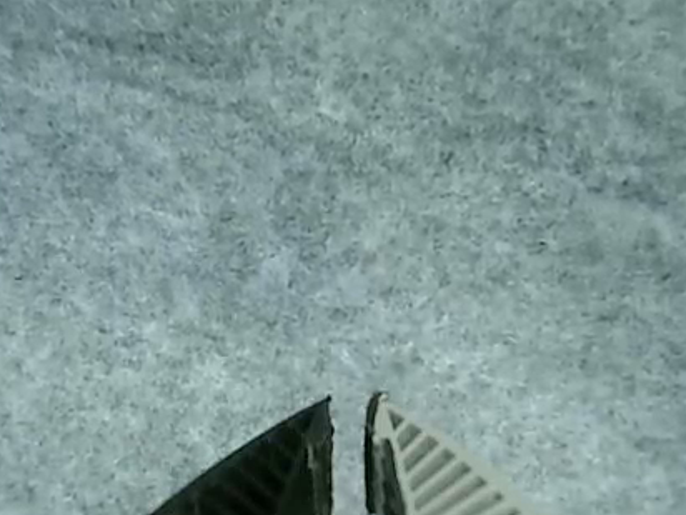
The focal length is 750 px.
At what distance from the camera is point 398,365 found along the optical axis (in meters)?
0.144

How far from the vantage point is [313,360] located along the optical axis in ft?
0.476

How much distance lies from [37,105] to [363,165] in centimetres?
6.2

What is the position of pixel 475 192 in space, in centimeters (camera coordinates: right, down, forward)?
(2.4, -1.2, 13.9)

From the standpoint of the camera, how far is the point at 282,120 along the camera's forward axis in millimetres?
141

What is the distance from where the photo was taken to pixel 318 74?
5.47 inches

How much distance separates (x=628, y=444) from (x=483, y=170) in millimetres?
59

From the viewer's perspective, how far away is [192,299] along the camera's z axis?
0.479 ft

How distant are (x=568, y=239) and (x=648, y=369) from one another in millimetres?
29

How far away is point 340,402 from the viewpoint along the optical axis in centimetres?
14.6

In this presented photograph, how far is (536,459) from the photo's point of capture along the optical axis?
14.4cm

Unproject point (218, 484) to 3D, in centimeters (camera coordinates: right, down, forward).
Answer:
(-1.7, 3.2, 10.4)

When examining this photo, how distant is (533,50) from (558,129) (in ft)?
0.047

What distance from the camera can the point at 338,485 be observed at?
0.483 ft

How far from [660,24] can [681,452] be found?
78 millimetres

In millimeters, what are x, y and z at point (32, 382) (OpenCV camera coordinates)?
(-62, 25, 151)

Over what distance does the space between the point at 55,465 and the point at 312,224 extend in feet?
0.239

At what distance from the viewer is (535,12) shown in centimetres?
13.5
